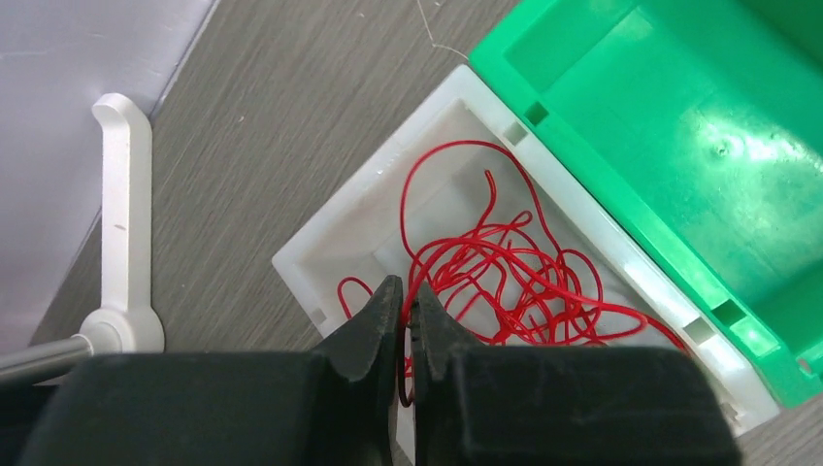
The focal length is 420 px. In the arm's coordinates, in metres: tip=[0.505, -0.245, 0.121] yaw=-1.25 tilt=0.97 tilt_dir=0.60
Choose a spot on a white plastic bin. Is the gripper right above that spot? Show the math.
White plastic bin: pixel (344, 245)
Going straight down, the gripper lands at: (465, 273)
Error right in the picture ≈ -0.049 m
Error up in the picture ≈ 0.015 m
Picture right, in the arm's axes = (cos(yaw), sin(yaw)) = (cos(-1.25), sin(-1.25)) = (0.315, -0.949)
Picture up, in the arm's axes = (-sin(yaw), cos(yaw)) = (0.949, 0.315)
Move = error right × picture right + error up × picture up = -0.049 × (0.315, -0.949) + 0.015 × (0.949, 0.315) = (-0.001, 0.051) m
New position = tip + move = (0.505, -0.245) + (-0.001, 0.051) = (0.504, -0.194) m
Length of the move = √((-0.001)² + 0.051²) = 0.051 m
Lined up (within 0.02 m)? 0.051 ≥ 0.02, so no
